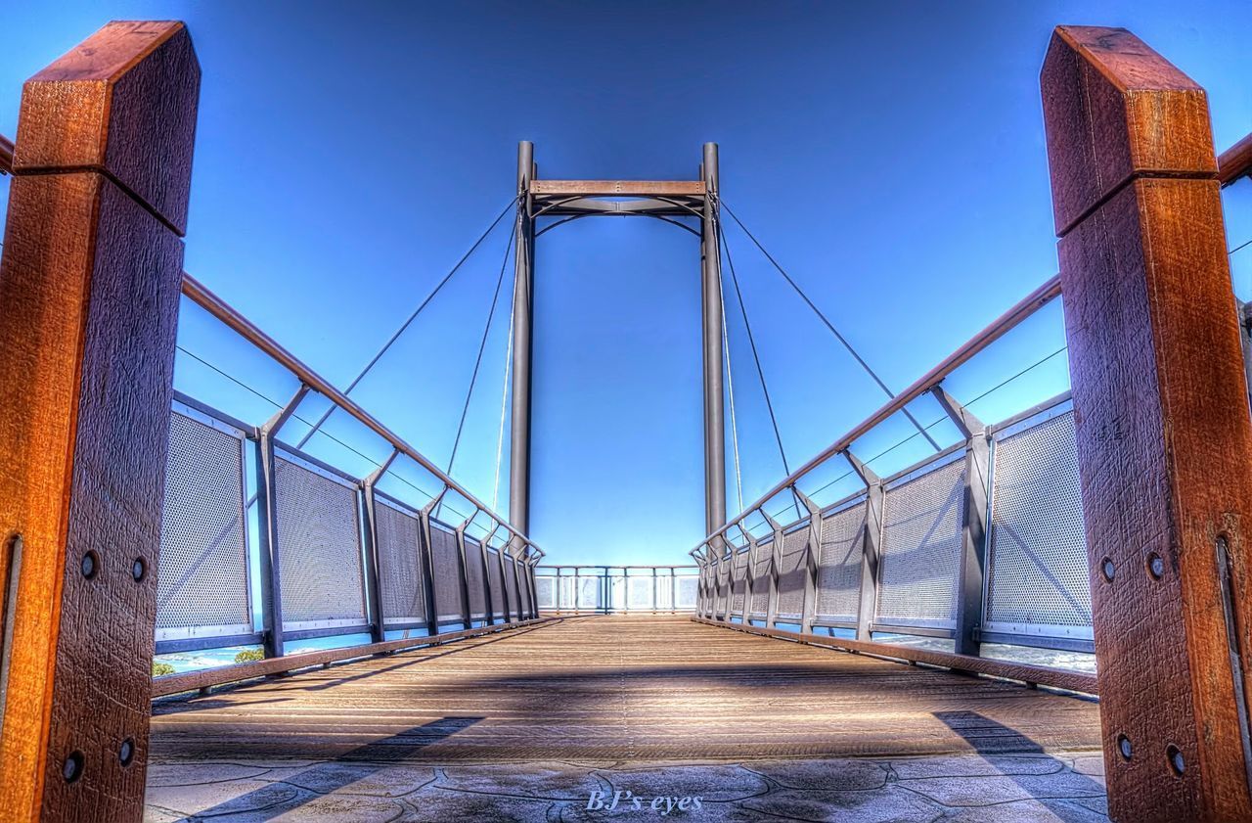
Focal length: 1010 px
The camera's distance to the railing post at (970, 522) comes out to 4.43 m.
